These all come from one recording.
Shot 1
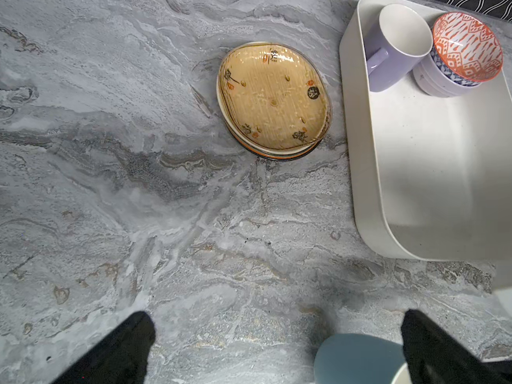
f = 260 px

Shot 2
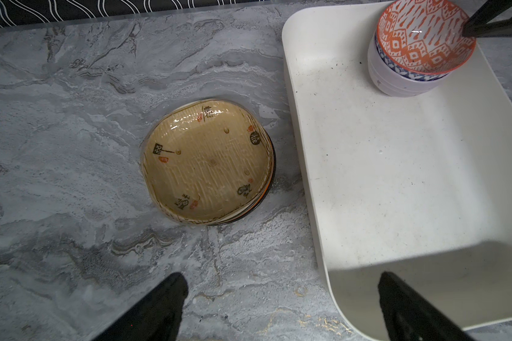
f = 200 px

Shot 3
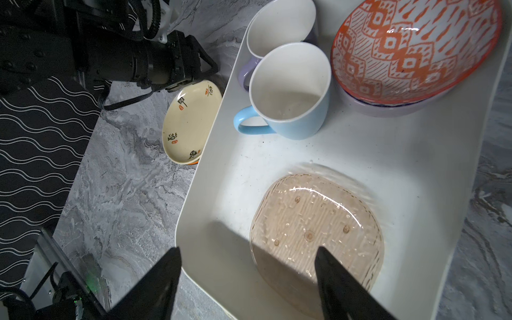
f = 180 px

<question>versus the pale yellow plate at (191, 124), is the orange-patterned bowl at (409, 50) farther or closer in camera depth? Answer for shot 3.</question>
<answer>closer</answer>
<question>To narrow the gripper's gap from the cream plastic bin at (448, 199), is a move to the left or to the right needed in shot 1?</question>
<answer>right</answer>
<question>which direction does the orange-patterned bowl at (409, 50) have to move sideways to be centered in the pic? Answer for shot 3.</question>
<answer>left</answer>
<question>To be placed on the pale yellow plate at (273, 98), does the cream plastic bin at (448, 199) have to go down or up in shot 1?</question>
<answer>up</answer>
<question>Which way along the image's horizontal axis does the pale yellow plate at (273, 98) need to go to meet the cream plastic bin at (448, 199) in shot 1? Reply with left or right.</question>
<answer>right</answer>
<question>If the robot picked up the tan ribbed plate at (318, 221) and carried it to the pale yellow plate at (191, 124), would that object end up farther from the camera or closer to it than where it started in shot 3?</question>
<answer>farther</answer>
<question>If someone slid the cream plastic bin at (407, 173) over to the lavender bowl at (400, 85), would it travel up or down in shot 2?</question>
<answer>up</answer>
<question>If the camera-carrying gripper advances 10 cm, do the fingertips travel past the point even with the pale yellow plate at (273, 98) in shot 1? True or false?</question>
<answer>false</answer>
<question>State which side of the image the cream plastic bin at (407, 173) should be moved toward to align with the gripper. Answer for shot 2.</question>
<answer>left</answer>
